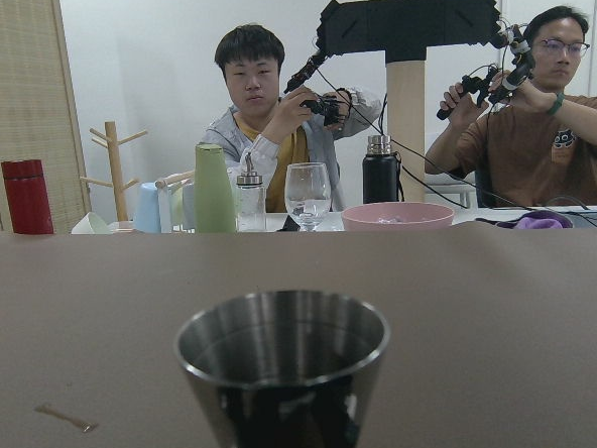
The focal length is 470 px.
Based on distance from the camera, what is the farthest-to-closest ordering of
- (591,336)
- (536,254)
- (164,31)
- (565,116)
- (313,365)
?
(164,31)
(565,116)
(536,254)
(591,336)
(313,365)

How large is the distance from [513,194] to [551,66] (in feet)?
1.374

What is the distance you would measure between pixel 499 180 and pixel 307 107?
0.828 meters

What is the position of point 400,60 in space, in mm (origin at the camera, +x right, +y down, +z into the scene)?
(259, -415, 1199)

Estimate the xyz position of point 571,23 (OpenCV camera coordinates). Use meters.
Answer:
(0.838, -0.616, 1.457)

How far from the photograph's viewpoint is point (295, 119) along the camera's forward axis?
1228 mm

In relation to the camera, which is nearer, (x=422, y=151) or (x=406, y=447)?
(x=406, y=447)

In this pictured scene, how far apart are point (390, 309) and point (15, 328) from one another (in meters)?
0.327

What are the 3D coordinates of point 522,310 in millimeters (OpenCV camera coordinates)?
(185, 71, 389)

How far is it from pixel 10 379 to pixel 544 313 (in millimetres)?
403

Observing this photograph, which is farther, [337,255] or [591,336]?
[337,255]

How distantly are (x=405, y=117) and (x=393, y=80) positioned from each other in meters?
0.099

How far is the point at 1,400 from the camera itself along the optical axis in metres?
0.292

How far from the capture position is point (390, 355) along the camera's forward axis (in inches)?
12.77

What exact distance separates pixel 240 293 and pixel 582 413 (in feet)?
0.977

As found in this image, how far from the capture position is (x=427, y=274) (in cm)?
48.5

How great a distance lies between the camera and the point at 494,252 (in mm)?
545

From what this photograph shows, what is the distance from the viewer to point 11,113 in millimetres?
1630

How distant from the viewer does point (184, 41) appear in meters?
2.578

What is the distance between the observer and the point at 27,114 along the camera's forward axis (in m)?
1.691

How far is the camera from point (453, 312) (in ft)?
1.284

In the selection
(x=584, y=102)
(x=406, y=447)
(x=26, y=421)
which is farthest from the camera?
(x=584, y=102)

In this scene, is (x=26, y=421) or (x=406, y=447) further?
(x=26, y=421)
